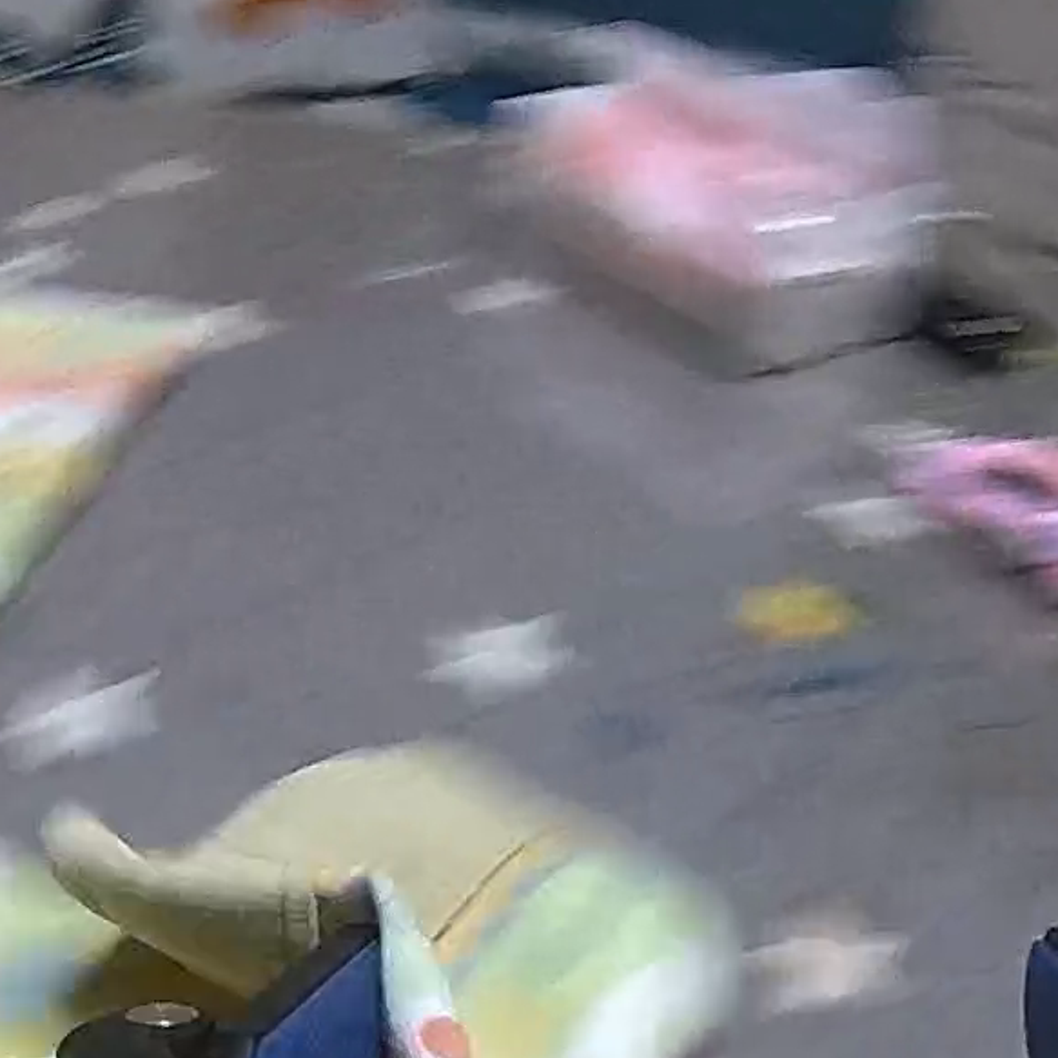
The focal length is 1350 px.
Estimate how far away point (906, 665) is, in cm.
31.5
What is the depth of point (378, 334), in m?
0.38
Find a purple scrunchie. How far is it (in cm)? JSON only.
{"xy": [1033, 494], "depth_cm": 39.1}
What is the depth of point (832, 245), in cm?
41.6
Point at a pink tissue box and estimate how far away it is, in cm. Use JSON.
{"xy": [734, 222], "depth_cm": 40.8}
